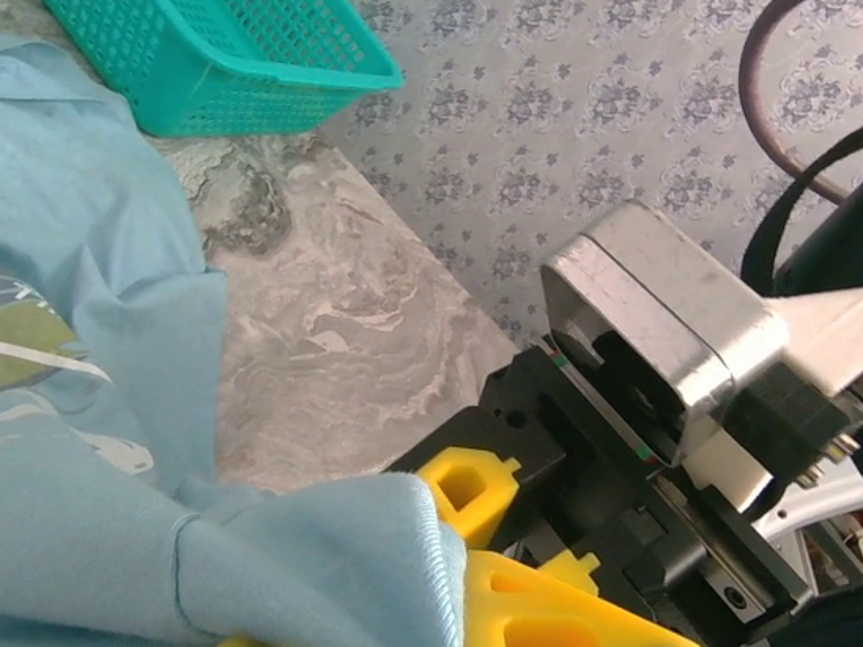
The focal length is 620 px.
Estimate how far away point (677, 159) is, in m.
0.613
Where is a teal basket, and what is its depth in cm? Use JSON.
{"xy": [208, 55], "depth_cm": 36.7}
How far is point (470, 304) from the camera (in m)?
0.661
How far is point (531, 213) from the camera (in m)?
0.682
